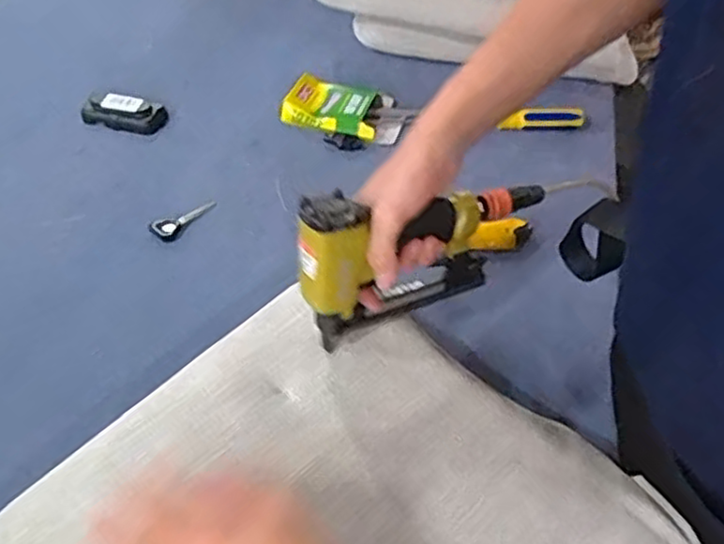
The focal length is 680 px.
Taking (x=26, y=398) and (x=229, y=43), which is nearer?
(x=26, y=398)

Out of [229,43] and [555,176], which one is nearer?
[555,176]

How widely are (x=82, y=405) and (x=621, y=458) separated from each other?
489 millimetres

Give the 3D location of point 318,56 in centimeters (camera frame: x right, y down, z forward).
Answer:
(-6.6, -32.7, 103.4)

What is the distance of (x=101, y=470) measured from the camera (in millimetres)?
528

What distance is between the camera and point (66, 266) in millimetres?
745

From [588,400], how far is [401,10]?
0.590m

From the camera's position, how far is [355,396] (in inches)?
22.54

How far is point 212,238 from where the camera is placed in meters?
0.778

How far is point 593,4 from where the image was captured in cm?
48.2

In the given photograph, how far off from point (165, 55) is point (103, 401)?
1.952ft

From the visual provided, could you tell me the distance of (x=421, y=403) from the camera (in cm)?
56.3

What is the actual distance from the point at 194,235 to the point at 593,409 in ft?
1.521

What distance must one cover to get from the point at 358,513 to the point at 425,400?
11.2cm

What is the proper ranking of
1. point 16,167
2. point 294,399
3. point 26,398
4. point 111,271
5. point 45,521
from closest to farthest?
point 45,521 → point 294,399 → point 26,398 → point 111,271 → point 16,167

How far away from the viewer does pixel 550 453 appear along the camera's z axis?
1.756ft

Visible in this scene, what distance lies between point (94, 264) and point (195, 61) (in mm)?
412

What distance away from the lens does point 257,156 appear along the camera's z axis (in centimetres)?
87.2

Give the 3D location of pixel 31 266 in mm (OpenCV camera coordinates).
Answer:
(-360, -6, 742)

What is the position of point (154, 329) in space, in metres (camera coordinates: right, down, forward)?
(-0.211, 0.059, 0.692)

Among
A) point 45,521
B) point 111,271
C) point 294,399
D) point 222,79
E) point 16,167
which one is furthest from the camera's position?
point 222,79

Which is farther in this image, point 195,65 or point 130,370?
point 195,65

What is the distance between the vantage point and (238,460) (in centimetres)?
53.2
